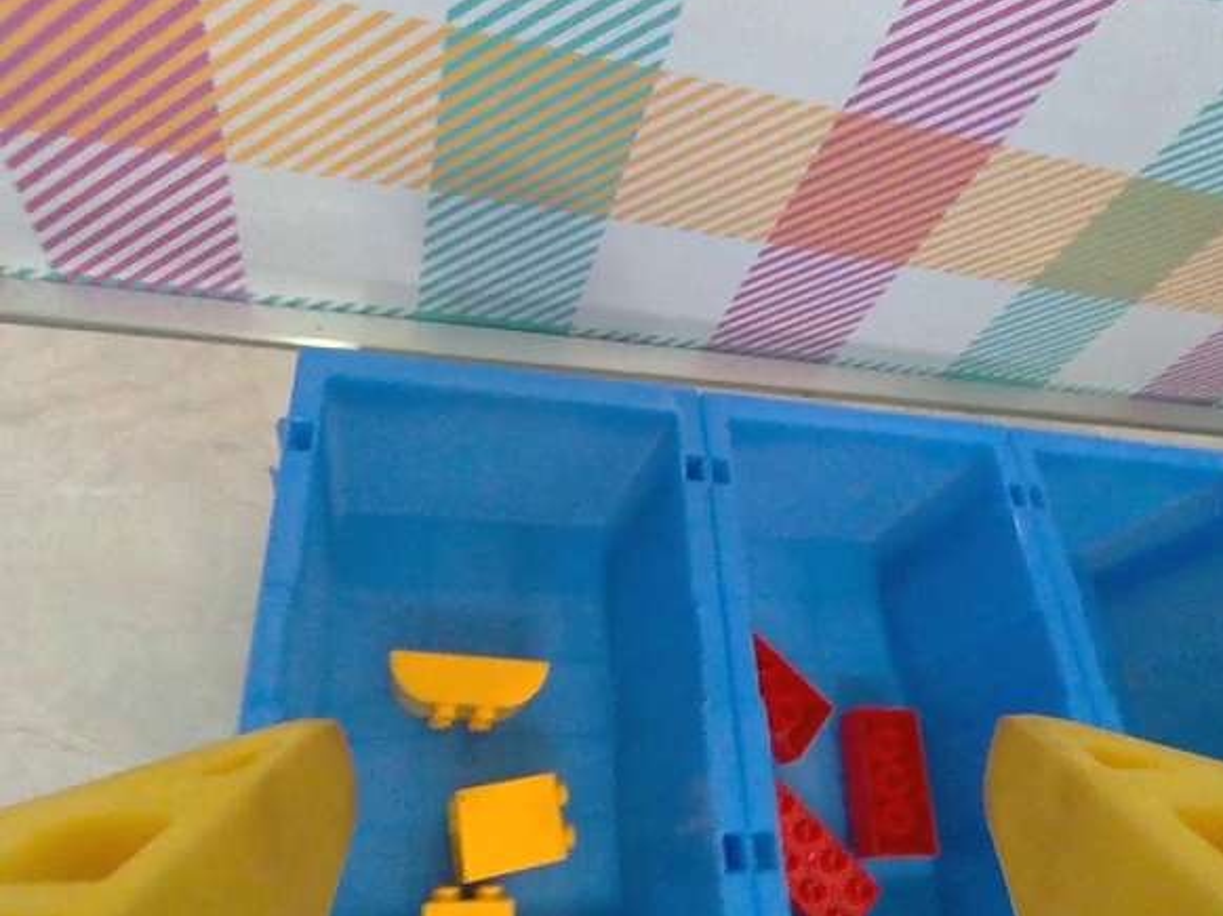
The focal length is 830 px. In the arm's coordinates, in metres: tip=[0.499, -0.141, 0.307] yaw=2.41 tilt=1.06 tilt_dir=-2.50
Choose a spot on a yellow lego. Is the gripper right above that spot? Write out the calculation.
Yellow lego: at (508, 826)
Spot straight below the gripper: (437, 911)
Gap right in the picture ≈ 0.022 m
Gap up in the picture ≈ 0.028 m
Picture right, in the arm's axes = (cos(yaw), sin(yaw)) = (cos(2.41), sin(2.41)) = (-0.744, 0.668)
Picture up, in the arm's axes = (-sin(yaw), cos(yaw)) = (-0.668, -0.744)
Move = gap right · picture right + gap up · picture up = 0.022 · (-0.744, 0.668) + 0.028 · (-0.668, -0.744) = (-0.035, -0.006) m
Goal = tip + move = (0.499, -0.141) + (-0.035, -0.006) = (0.464, -0.147) m
Length of the move = √((-0.035)² + (-0.006)²) = 0.036 m
Lined up (within 0.02 m)? 0.036 ≥ 0.02, so no
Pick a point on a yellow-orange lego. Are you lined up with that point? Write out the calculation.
Yellow-orange lego: at (447, 689)
Spot straight below the gripper: (437, 911)
Gap right in the picture ≈ -0.006 m
Gap up in the picture ≈ 0.078 m
Picture right, in the arm's axes = (cos(yaw), sin(yaw)) = (cos(2.41), sin(2.41)) = (-0.744, 0.668)
Picture up, in the arm's axes = (-sin(yaw), cos(yaw)) = (-0.668, -0.744)
Move = gap right · picture right + gap up · picture up = -0.006 · (-0.744, 0.668) + 0.078 · (-0.668, -0.744) = (-0.048, -0.062) m
Goal = tip + move = (0.499, -0.141) + (-0.048, -0.062) = (0.451, -0.203) m
Length of the move = √((-0.048)² + (-0.062)²) = 0.078 m
Lined up (within 0.02 m)? 0.078 ≥ 0.02, so no
